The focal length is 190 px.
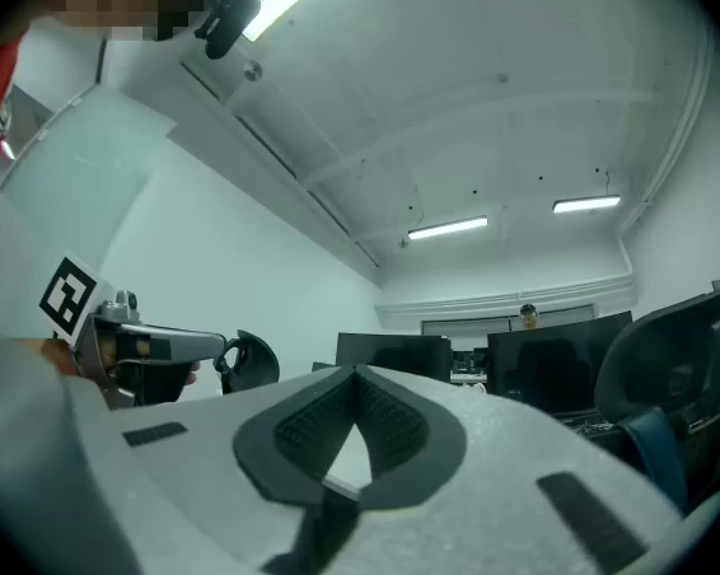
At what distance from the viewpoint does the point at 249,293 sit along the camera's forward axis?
1922 millimetres

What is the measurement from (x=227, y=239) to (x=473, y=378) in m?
3.764

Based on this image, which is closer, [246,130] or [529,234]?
[246,130]

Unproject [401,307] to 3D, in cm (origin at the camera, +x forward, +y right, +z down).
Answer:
(418.3, 90.9, 43.8)

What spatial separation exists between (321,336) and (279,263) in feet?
3.944

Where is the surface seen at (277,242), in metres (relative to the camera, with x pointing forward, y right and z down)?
(2.369, -1.086, -0.590)

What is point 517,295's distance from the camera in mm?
2856

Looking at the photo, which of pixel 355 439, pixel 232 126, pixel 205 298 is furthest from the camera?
pixel 232 126

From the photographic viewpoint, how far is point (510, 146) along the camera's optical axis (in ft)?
5.669

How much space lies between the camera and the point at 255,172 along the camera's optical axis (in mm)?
2147

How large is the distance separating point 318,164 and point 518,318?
453.5 cm

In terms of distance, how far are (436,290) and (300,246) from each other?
9.369 ft

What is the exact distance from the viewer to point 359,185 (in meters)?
2.843

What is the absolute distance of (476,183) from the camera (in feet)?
7.950

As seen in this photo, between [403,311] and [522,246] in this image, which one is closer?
[522,246]

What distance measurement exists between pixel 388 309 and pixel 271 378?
397.9 centimetres

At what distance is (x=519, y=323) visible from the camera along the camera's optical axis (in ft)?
10.221

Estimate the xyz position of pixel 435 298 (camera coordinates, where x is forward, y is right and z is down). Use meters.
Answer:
(3.904, 1.588, 0.239)

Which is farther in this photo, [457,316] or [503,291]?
[457,316]

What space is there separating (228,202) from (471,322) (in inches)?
181.66

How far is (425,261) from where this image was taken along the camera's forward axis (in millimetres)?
4241

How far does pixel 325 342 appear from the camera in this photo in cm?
280.4

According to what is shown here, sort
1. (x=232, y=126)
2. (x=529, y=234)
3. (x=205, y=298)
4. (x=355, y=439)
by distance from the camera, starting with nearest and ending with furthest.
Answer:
1. (x=355, y=439)
2. (x=205, y=298)
3. (x=232, y=126)
4. (x=529, y=234)
